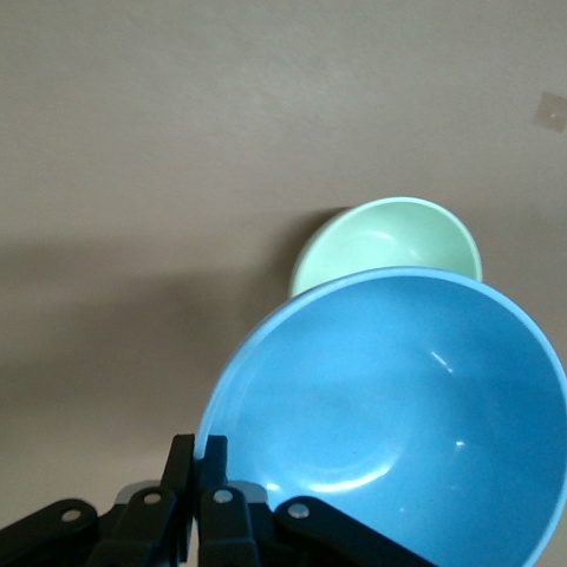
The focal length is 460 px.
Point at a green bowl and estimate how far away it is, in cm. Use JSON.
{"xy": [395, 230], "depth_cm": 32.6}
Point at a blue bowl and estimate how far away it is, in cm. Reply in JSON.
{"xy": [399, 396], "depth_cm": 18.3}
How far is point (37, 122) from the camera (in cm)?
28.8
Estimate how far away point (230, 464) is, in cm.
17.4
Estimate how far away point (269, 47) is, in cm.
29.9
